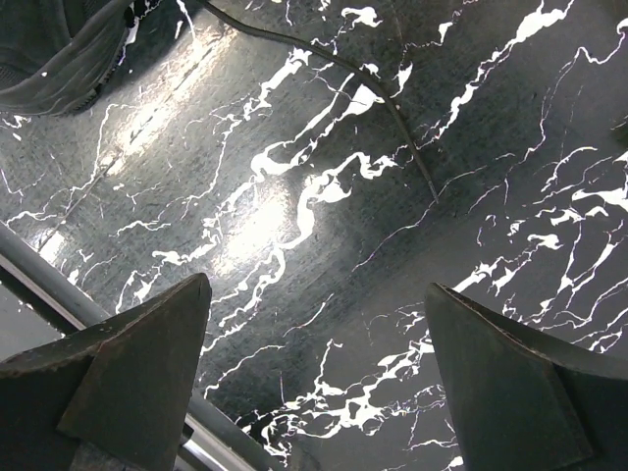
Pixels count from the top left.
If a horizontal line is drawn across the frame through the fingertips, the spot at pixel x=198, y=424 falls below it.
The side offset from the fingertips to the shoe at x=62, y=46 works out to 133 mm to the left.
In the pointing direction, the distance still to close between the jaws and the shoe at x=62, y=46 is 127 mm.
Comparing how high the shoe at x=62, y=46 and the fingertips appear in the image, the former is higher.
